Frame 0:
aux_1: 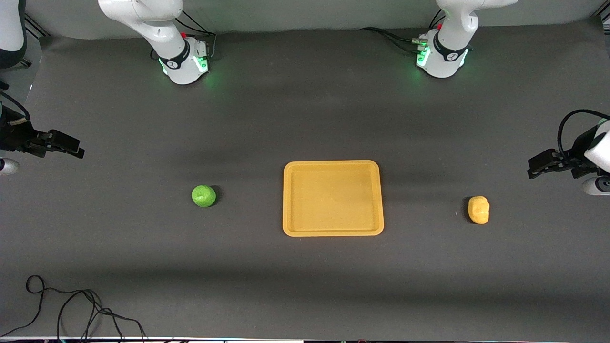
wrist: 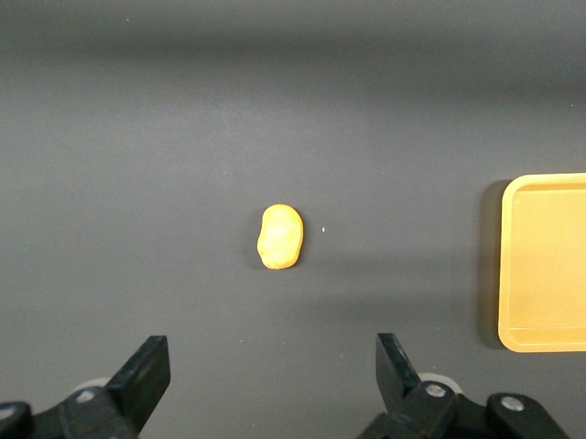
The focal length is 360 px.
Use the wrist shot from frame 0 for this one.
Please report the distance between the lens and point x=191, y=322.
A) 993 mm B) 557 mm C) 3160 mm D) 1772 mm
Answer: B
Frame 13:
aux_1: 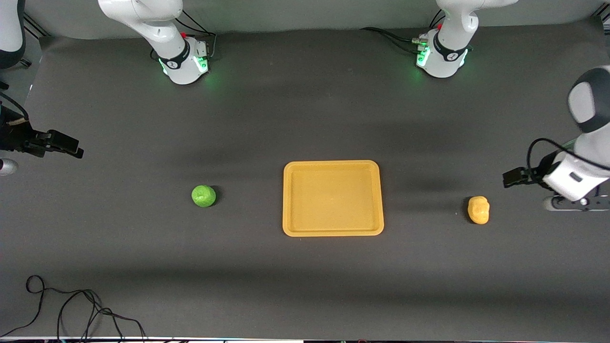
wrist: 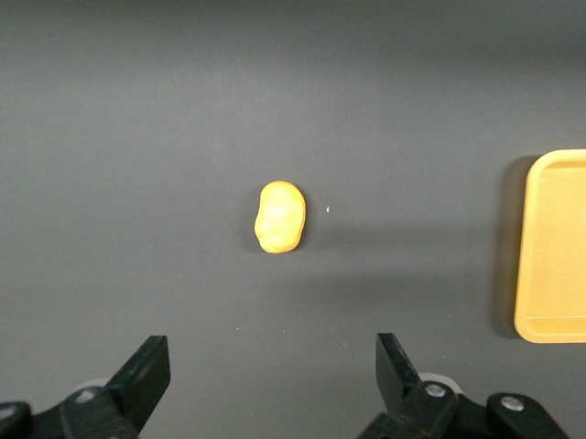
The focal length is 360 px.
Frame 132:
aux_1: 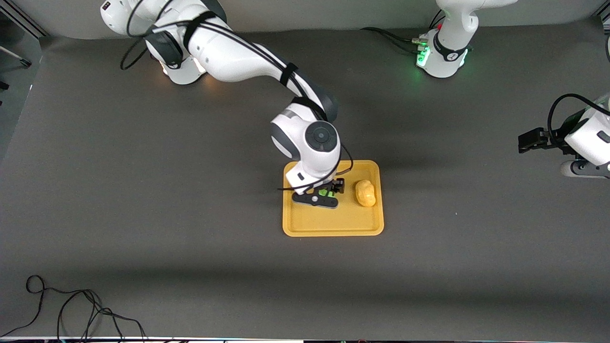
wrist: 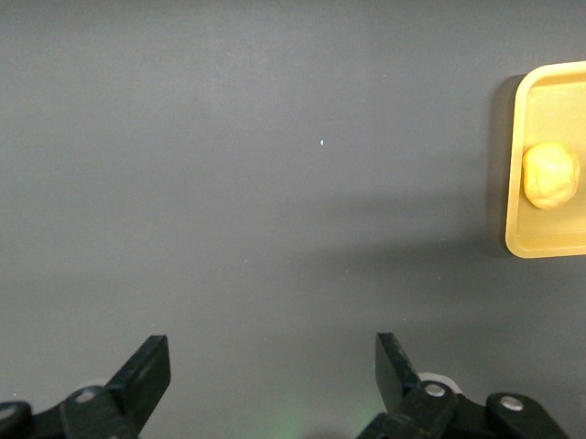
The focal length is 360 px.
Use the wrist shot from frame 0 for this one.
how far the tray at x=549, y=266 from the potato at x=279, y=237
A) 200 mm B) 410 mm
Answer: B
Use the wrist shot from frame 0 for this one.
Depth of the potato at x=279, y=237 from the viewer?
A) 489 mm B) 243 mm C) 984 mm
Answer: A
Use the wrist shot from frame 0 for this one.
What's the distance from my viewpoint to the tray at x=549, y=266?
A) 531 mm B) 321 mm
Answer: A
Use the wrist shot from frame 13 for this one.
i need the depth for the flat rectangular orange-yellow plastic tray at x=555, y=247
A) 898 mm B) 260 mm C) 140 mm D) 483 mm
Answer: D
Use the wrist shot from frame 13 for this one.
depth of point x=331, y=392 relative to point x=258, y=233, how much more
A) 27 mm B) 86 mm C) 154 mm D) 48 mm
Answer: B
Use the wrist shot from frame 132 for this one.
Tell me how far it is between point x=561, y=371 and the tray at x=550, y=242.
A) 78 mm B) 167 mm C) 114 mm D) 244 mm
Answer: D
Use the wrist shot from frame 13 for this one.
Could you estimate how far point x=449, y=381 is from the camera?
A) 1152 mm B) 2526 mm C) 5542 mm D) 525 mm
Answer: D
